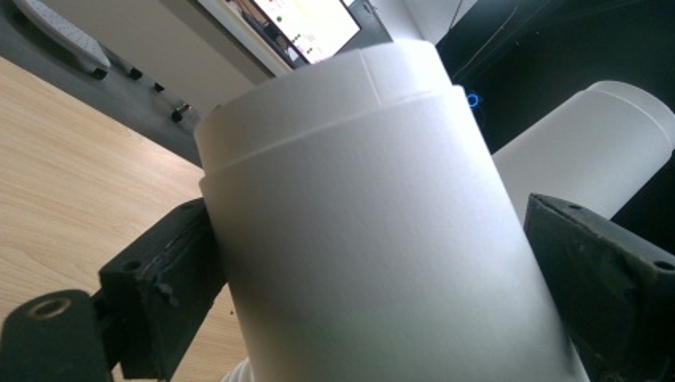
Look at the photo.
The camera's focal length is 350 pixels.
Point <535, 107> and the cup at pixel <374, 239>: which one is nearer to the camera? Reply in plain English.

Checking point <535, 107> against the cup at pixel <374, 239>, the one with less depth is the cup at pixel <374, 239>.

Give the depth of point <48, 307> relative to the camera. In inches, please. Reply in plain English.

The range from the camera to point <48, 307> is 2.3 inches.

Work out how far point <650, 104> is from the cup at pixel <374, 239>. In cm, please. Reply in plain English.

Going straight from point <650, 104> to the cup at pixel <374, 239> covers 23.1 centimeters.

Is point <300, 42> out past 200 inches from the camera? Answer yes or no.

no

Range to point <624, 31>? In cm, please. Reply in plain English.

Measured from the camera, point <624, 31> is 134.1 centimeters away.

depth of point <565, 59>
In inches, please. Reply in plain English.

The camera is separated from point <565, 59> by 58.8 inches.

